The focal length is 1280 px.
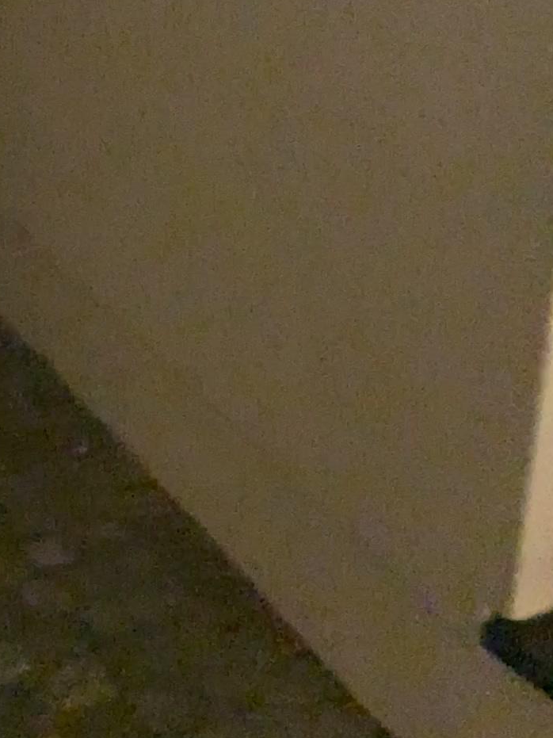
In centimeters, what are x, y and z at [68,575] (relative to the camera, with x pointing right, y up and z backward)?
(-34, -34, -212)

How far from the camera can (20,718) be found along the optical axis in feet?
5.95

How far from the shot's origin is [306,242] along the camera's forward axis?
6.09 ft

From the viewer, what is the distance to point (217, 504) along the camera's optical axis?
7.23ft

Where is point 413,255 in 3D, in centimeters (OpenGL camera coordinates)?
(17, 15, -165)

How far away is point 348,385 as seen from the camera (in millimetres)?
1816

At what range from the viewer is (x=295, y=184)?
1.86m

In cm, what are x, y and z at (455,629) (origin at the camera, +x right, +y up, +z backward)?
(22, -33, -168)

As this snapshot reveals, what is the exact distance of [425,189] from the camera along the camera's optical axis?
1607mm

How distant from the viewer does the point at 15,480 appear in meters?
2.35

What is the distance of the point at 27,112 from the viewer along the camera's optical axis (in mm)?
2641

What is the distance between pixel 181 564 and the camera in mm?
2190
